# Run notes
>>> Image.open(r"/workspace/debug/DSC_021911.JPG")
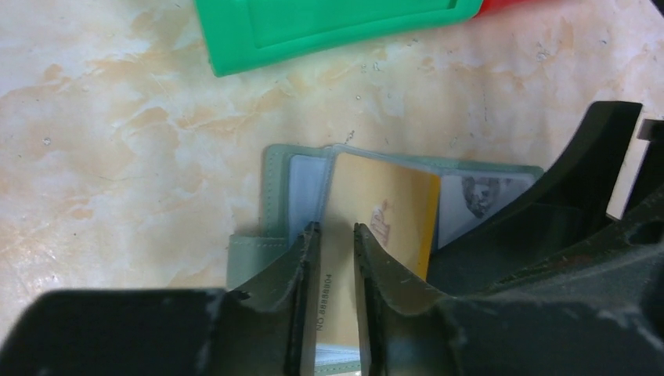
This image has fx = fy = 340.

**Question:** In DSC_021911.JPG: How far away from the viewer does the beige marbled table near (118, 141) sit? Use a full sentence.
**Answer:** The photo places the beige marbled table near (118, 141) at a depth of 13.3 centimeters.

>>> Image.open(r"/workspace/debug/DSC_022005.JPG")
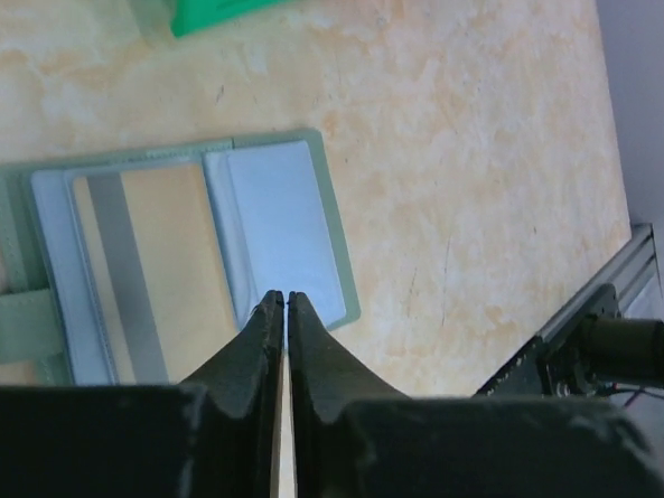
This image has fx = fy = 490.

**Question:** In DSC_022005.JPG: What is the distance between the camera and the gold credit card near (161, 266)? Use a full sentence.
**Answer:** The depth of the gold credit card near (161, 266) is 18.1 centimeters.

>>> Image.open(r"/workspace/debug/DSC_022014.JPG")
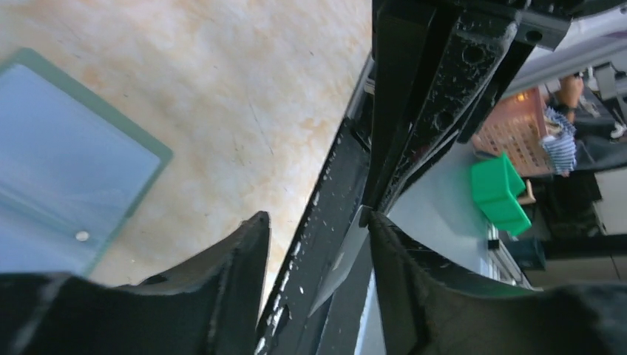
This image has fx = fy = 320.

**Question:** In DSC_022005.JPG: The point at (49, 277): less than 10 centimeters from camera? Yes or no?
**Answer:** no

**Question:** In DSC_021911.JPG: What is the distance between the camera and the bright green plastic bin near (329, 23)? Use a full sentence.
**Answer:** The range from the camera to the bright green plastic bin near (329, 23) is 12.4 centimeters.

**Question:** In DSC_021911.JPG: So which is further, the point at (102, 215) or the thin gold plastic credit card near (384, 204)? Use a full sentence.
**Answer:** Comparing the point at (102, 215) with the thin gold plastic credit card near (384, 204), the object at greater depth is the thin gold plastic credit card near (384, 204).

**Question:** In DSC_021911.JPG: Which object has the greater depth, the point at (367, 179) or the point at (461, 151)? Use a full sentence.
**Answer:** Comparing the point at (367, 179) with the point at (461, 151), the object at greater depth is the point at (461, 151).

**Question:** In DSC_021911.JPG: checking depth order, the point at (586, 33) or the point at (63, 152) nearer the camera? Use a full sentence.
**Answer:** Of the point at (586, 33) and the point at (63, 152), the camera is closer to the point at (63, 152).

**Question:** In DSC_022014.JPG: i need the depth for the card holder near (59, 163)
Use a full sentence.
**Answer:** The depth of the card holder near (59, 163) is 18.5 centimeters.

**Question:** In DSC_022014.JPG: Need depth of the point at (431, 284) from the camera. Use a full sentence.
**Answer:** The point at (431, 284) lies at roughly 6.8 centimeters from the camera.

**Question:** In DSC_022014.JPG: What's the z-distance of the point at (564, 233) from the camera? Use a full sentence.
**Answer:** From the lens, the point at (564, 233) is about 388.9 centimeters away.

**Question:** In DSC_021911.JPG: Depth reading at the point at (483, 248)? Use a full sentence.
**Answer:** The camera depth at the point at (483, 248) is 16.0 centimeters.

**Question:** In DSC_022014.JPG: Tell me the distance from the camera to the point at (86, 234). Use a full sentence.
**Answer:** The camera depth at the point at (86, 234) is 18.6 centimeters.

